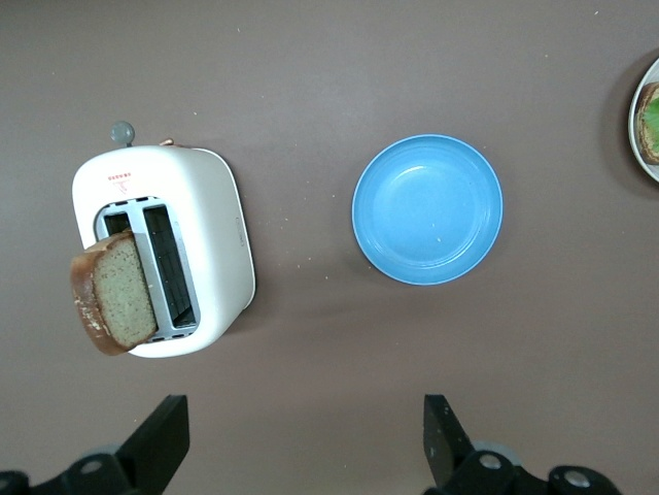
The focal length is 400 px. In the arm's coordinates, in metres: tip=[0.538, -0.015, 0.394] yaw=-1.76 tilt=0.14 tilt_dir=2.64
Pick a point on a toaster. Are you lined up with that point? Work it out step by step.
Toaster: pixel (206, 206)
Where the gripper would land: (337, 233)
Gap right in the picture ≈ -0.134 m
Gap up in the picture ≈ 0.054 m
Picture right, in the arm's axes = (cos(yaw), sin(yaw)) = (cos(-1.76), sin(-1.76)) = (-0.188, -0.982)
Picture up, in the arm's axes = (-sin(yaw), cos(yaw)) = (0.982, -0.188)
Move = gap right × picture right + gap up × picture up = -0.134 × (-0.188, -0.982) + 0.054 × (0.982, -0.188) = (0.078, 0.121) m
Goal = tip + move = (0.538, -0.015) + (0.078, 0.121) = (0.616, 0.106) m
Distance to move = √(0.078² + 0.121²) = 0.144 m
Lined up (within 0.02 m)? 0.144 ≥ 0.02, so no
